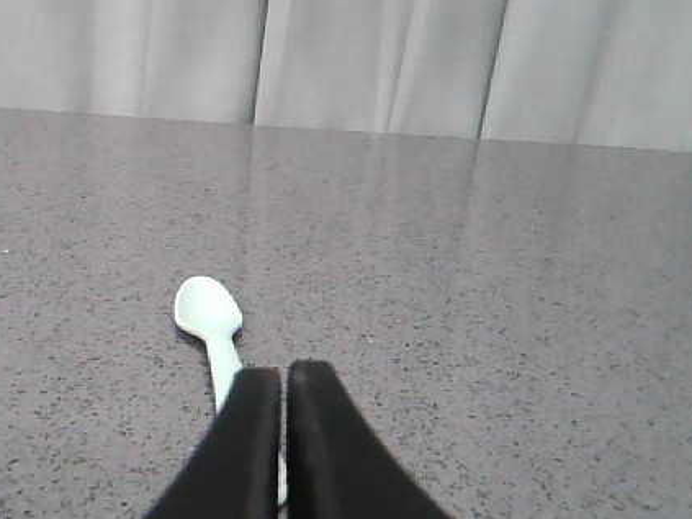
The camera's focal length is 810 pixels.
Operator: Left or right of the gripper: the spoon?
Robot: left
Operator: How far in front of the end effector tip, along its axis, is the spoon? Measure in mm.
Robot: 239
